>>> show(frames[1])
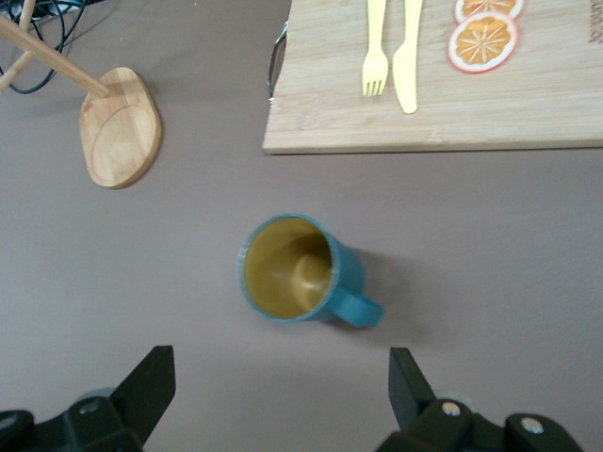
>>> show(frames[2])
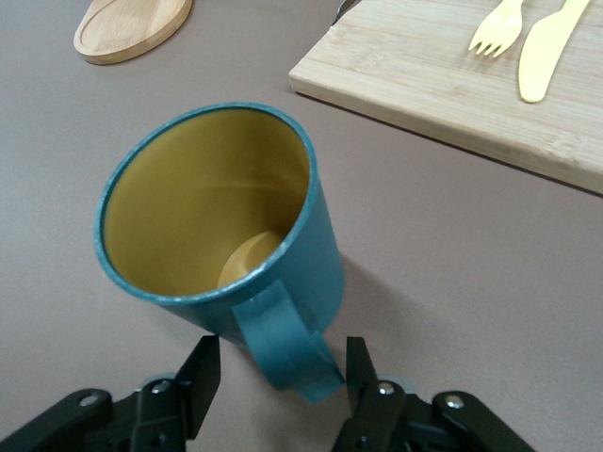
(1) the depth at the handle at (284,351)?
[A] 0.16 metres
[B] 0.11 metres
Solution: B
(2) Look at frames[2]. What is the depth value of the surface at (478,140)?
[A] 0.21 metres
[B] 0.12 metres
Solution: A
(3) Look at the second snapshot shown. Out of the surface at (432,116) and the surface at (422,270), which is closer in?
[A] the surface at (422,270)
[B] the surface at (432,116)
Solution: A
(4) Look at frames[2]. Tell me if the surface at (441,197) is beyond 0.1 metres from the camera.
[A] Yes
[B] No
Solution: A
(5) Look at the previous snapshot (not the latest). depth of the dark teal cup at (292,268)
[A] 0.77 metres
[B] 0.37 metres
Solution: B
